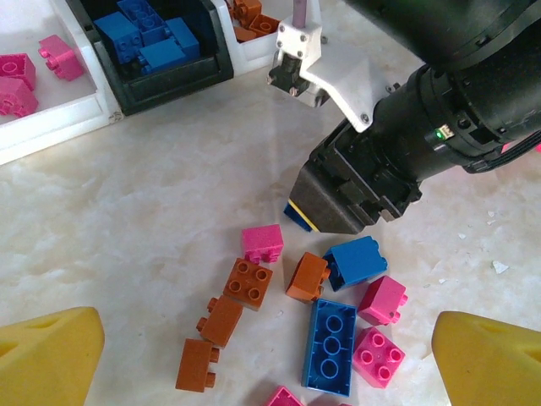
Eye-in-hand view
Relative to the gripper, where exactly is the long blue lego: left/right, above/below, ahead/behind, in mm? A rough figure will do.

48 millimetres to the right, then 134 millimetres down, then 112 millimetres forward

